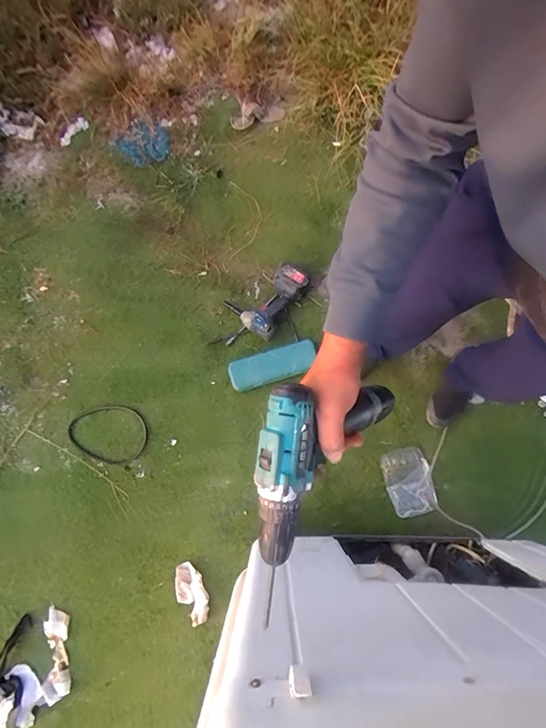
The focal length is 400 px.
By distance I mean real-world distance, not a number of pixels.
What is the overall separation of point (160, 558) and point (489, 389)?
1.053 m

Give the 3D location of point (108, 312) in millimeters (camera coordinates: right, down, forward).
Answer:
(-575, -180, 1389)

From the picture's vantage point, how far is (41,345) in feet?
4.580

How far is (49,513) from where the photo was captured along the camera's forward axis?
1255mm

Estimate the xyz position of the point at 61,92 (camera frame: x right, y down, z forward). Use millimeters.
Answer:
(-860, -1104, 1617)

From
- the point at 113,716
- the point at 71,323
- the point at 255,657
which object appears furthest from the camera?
the point at 71,323

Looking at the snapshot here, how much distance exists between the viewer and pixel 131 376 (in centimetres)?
133.8

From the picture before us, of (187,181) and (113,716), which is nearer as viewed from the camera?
(113,716)

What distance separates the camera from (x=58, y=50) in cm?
160.2

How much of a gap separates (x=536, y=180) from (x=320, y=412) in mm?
262

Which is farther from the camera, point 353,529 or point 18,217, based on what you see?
point 18,217

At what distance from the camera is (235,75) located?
155.0 centimetres

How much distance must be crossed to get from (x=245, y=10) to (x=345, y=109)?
68.5cm

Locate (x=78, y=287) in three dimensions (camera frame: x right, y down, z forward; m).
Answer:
(-0.702, -0.276, 1.430)

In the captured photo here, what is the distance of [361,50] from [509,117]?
1516 mm

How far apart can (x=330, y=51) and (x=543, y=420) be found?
148.6 centimetres

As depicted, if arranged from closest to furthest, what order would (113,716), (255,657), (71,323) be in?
(255,657) < (113,716) < (71,323)

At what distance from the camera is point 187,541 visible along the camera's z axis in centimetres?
123.9

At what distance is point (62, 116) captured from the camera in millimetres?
1627

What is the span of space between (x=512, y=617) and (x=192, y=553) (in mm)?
905

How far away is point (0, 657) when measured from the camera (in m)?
1.173

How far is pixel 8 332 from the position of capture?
1405 millimetres

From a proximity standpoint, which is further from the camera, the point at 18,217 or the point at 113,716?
the point at 18,217
